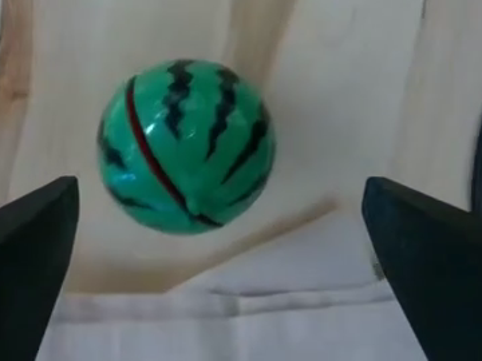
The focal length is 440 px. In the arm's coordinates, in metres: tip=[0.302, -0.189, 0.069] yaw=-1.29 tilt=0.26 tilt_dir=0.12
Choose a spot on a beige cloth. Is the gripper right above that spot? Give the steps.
Beige cloth: at (202, 306)
Spot straight below the gripper: (223, 181)
Error right in the image ≈ -0.002 m
Error up in the image ≈ -0.073 m
Image right, in the arm's axes = (cos(yaw), sin(yaw)) = (cos(-1.29), sin(-1.29)) = (0.277, -0.961)
Image up, in the arm's axes = (-sin(yaw), cos(yaw)) = (0.961, 0.277)
Move = error right × image right + error up × image up = -0.002 × (0.277, -0.961) + (-0.073) × (0.961, 0.277) = (-0.071, -0.018) m
New position = tip + move = (0.302, -0.189) + (-0.071, -0.018) = (0.231, -0.207) m
Distance to move = √((-0.071)² + (-0.018)²) = 0.073 m
Lined up (within 0.02 m)? 0.073 ≥ 0.02, so no
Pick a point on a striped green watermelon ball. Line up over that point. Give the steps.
Striped green watermelon ball: at (188, 147)
Spot straight below the gripper: (223, 181)
Error right in the image ≈ -0.011 m
Error up in the image ≈ 0.010 m
Image right, in the arm's axes = (cos(yaw), sin(yaw)) = (cos(-1.29), sin(-1.29)) = (0.277, -0.961)
Image up, in the arm's axes = (-sin(yaw), cos(yaw)) = (0.961, 0.277)
Move = error right × image right + error up × image up = -0.011 × (0.277, -0.961) + 0.010 × (0.961, 0.277) = (0.007, 0.013) m
New position = tip + move = (0.302, -0.189) + (0.007, 0.013) = (0.309, -0.176) m
Distance to move = √(0.007² + 0.013²) = 0.015 m
Lined up already (within 0.02 m)? 0.015 < 0.02, so yes
